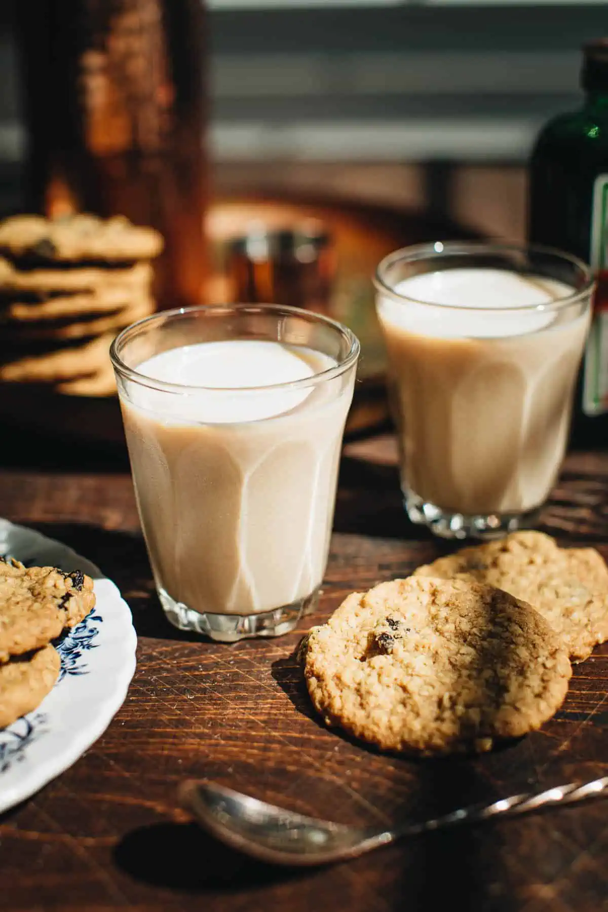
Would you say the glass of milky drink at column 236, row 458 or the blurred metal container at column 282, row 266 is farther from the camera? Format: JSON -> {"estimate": "blurred metal container"}
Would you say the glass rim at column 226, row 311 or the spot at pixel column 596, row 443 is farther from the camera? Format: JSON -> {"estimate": "spot at pixel column 596, row 443"}
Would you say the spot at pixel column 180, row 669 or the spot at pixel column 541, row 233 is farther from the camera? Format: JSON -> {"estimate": "spot at pixel column 541, row 233"}
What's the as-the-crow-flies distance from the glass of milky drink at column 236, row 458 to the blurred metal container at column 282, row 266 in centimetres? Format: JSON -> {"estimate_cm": 24.9}
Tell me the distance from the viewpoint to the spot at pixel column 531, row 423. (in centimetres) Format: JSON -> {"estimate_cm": 49.5}
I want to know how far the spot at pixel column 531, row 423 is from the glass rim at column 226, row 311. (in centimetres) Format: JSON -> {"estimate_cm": 11.1}
